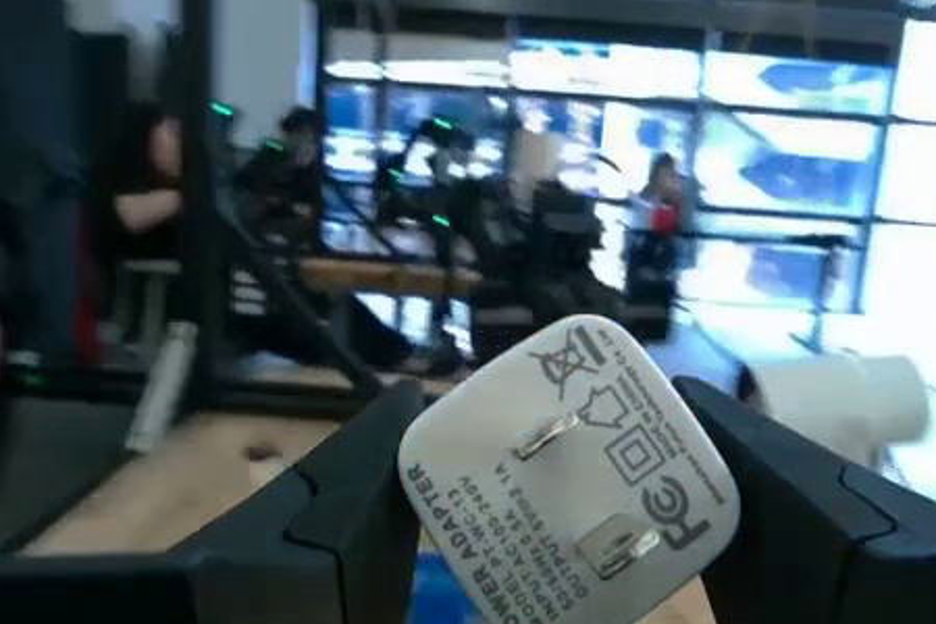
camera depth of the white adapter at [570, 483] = 78 mm
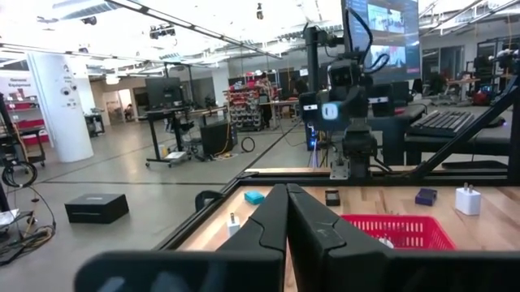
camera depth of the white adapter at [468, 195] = 524 mm
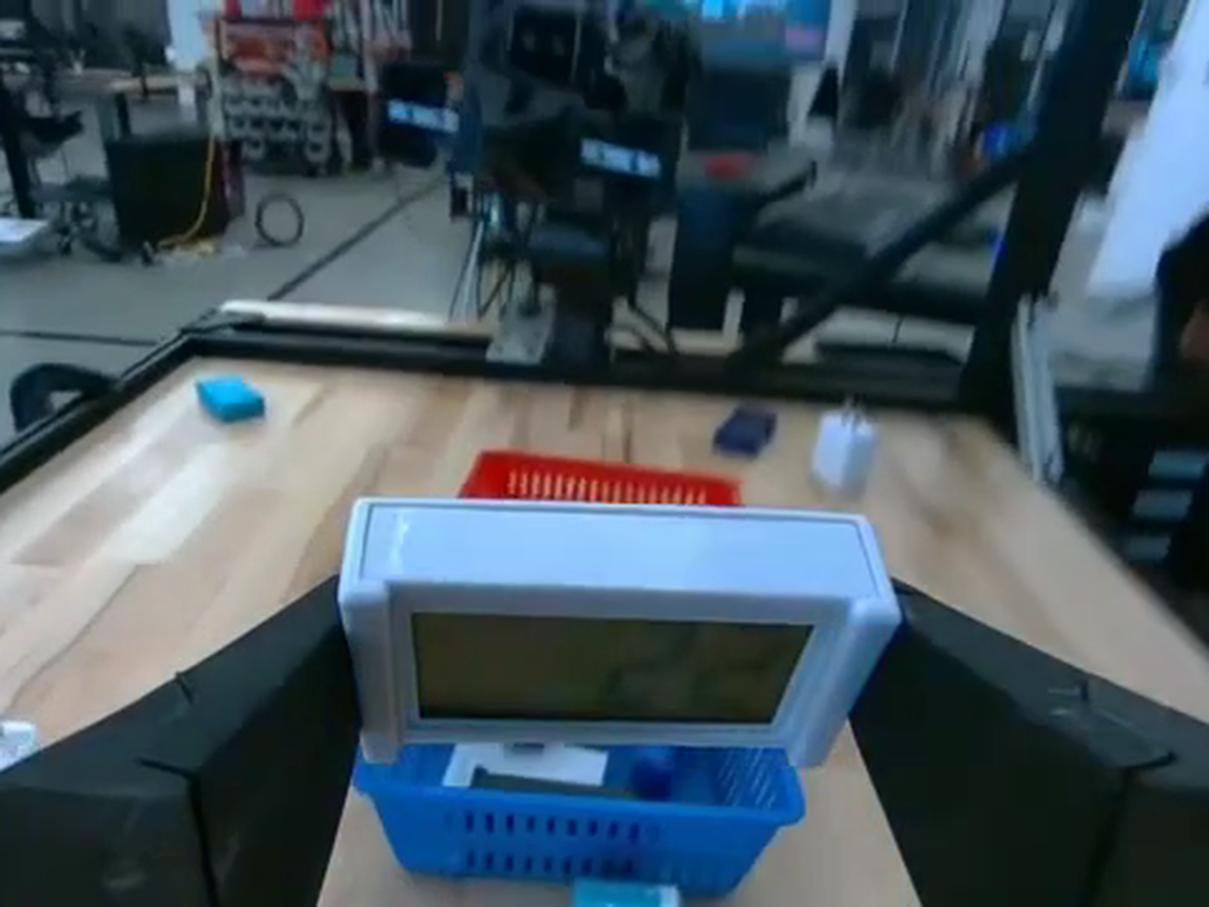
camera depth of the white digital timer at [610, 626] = 89 mm
